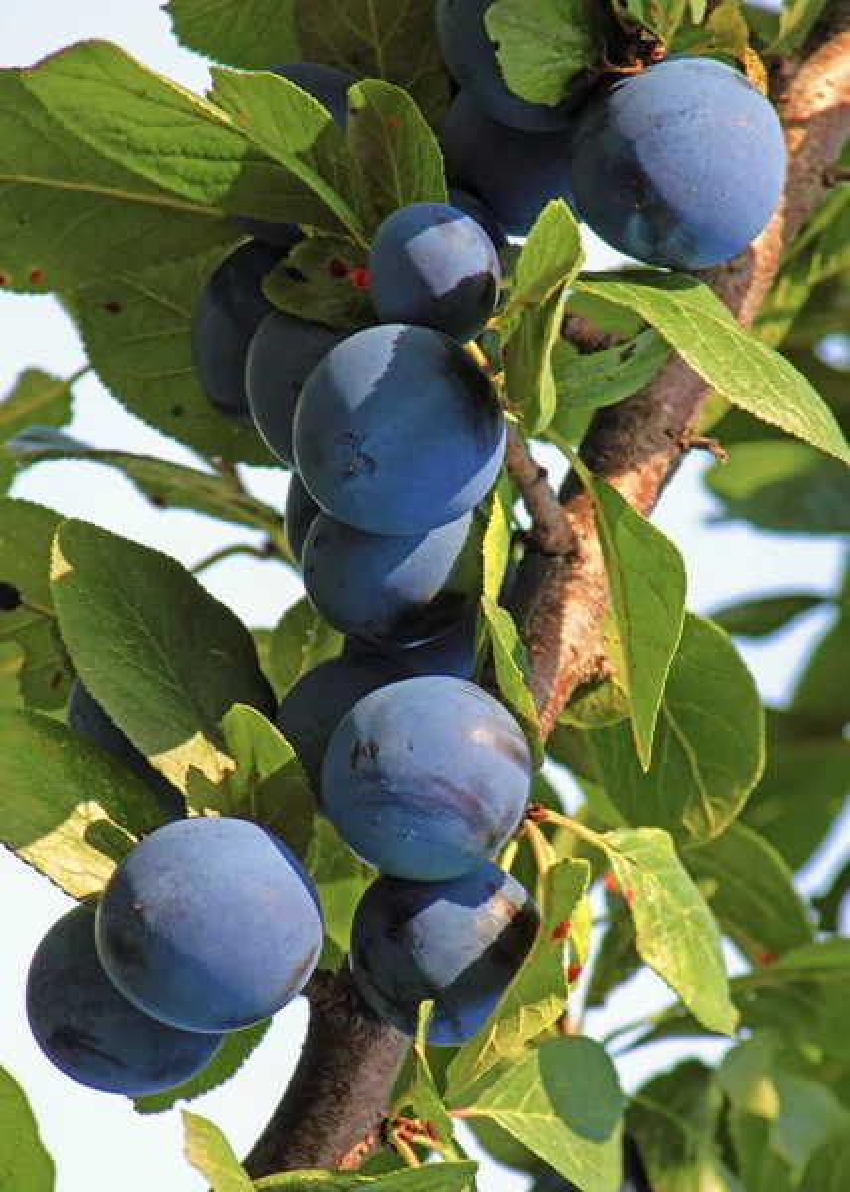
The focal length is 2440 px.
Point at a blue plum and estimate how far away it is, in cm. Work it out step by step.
Location: (209, 924)
Endpoints: (98, 932), (320, 918)
Size in the image = sqrt((320 - 98)^2 + (932 - 918)^2) = 222 px
Real size ≈ 2.9 cm
Depth = focal length * real size / size in the image = 2440 * 2.9 / 222 = 31.9 cm
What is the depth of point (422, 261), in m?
0.33
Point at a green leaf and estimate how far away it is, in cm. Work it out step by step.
Location: (638, 598)
Endpoints: (563, 444), (646, 769)
Size in the image = sqrt((646 - 563)^2 + (769 - 444)^2) = 335 px
Real size ≈ 4.9 cm
Depth = focal length * real size / size in the image = 2440 * 4.9 / 335 = 35.7 cm
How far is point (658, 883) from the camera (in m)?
0.38
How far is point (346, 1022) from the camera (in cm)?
36.0
